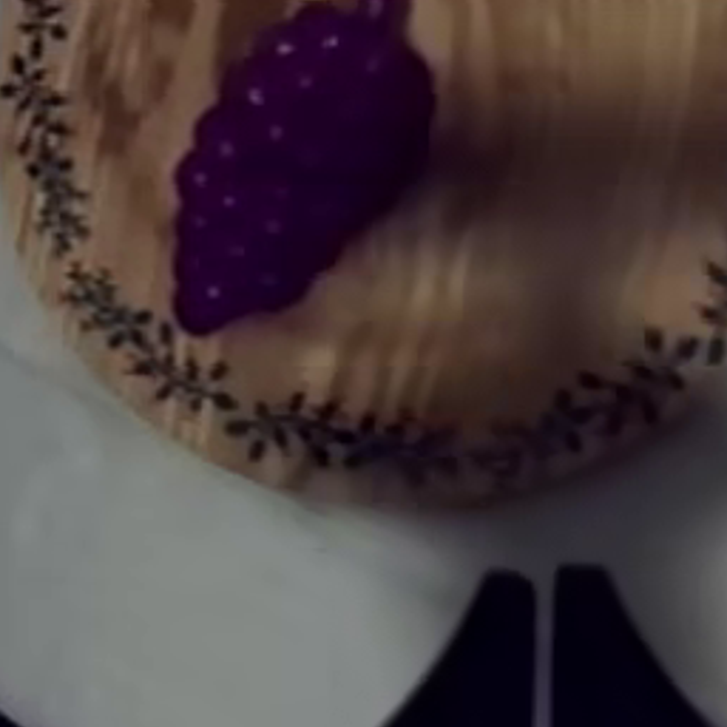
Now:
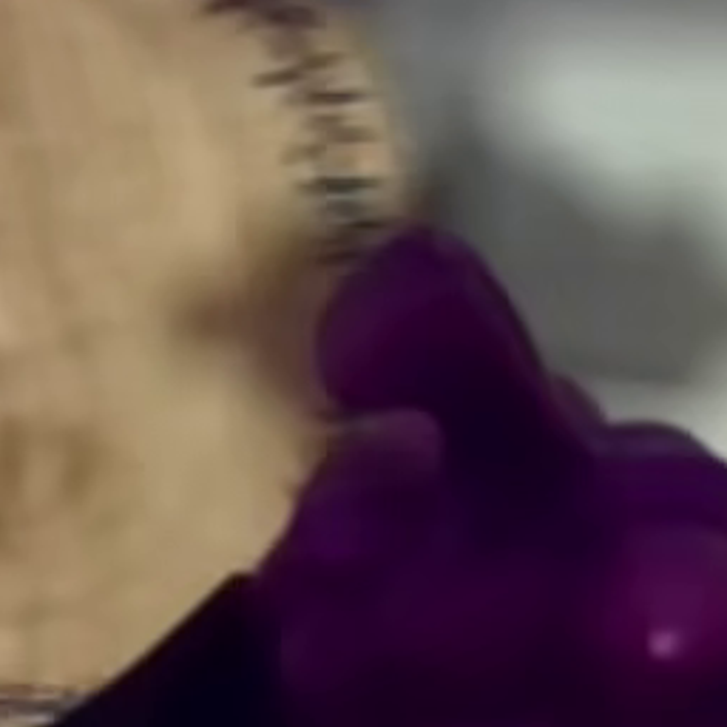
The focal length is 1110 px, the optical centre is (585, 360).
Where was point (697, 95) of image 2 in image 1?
out of view
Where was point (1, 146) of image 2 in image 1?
out of view
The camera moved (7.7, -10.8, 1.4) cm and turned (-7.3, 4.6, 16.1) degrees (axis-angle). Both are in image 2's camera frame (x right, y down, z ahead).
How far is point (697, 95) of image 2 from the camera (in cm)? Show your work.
Same point in image 1: out of view, so can't triangulate
Estimated depth ≈ 29.8 cm
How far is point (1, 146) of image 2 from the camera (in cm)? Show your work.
Same point in image 1: out of view, so can't triangulate
Estimated depth ≈ 29.6 cm
